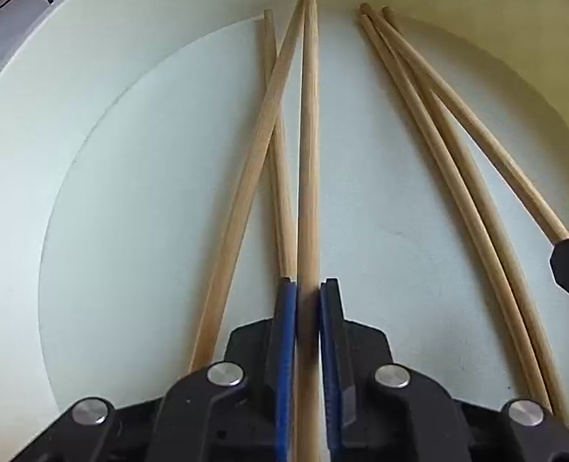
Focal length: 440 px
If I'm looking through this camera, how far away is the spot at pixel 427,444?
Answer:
The distance from the camera to the spot at pixel 427,444 is 6.3 cm.
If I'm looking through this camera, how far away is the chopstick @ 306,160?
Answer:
The distance from the camera to the chopstick @ 306,160 is 15.2 cm.
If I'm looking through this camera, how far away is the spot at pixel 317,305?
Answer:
The distance from the camera to the spot at pixel 317,305 is 12.5 cm.
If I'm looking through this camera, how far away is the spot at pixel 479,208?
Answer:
The distance from the camera to the spot at pixel 479,208 is 16.4 cm.
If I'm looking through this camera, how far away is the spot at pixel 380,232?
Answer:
The distance from the camera to the spot at pixel 380,232 is 16.3 cm.
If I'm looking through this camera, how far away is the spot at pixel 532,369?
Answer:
The distance from the camera to the spot at pixel 532,369 is 14.9 cm.
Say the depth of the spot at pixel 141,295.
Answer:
In camera coordinates, the spot at pixel 141,295 has a depth of 15.2 cm.
